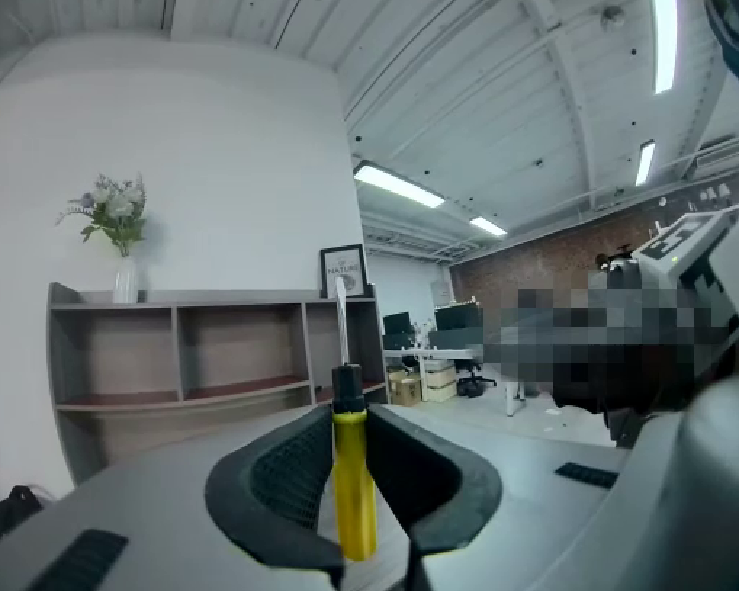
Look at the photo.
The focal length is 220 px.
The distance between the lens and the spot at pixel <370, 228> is 3.89 m.
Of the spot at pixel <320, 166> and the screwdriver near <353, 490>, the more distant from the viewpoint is the spot at pixel <320, 166>.
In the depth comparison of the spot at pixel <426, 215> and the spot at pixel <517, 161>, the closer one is the spot at pixel <517, 161>.
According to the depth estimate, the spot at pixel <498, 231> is 3.60 m from the camera.
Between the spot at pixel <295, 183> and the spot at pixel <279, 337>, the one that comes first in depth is the spot at pixel <279, 337>.
